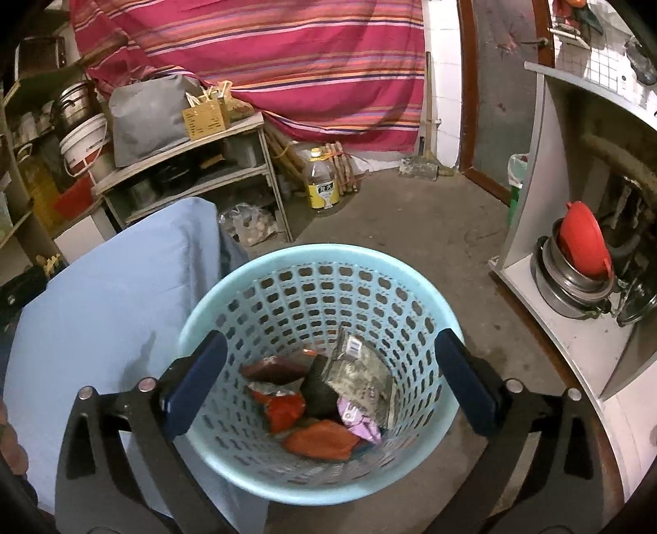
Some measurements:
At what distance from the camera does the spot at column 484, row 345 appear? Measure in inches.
Approximately 25.8 in.
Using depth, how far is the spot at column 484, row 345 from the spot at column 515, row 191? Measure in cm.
I'd say 55.4 cm.
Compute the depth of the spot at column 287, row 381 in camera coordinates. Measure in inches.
It's roughly 12.3 in from the lens.
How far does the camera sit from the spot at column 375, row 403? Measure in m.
I'd estimate 0.261 m.
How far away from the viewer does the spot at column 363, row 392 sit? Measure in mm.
Approximately 260 mm.
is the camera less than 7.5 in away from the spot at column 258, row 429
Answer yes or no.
No
